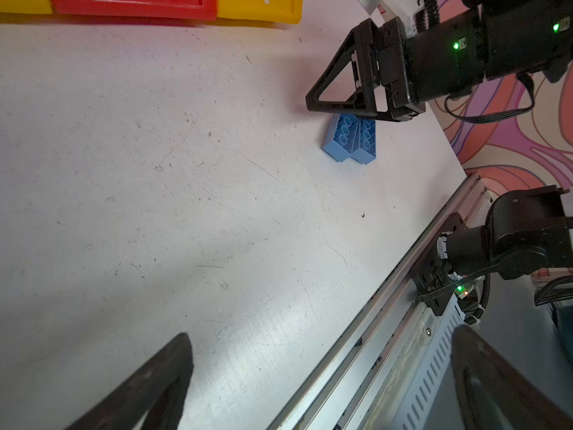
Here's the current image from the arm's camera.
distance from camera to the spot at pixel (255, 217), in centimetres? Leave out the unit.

22.9

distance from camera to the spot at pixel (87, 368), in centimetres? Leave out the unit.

15.3

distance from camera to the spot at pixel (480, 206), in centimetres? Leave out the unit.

49.0

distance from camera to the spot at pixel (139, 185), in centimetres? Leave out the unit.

19.2

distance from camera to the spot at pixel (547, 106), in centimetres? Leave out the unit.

41.1

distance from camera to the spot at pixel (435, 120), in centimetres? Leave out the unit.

50.4

